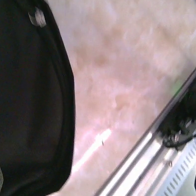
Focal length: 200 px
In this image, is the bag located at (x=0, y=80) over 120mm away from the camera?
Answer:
yes
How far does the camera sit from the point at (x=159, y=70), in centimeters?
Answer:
Looks like 40.2cm.
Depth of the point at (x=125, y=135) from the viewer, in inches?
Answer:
I'd say 13.4in.
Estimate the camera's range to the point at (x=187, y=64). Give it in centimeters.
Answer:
Maybe 44.5cm.
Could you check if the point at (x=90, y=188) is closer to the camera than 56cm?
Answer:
yes
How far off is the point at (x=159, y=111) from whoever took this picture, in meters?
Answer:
It's 0.384m away.
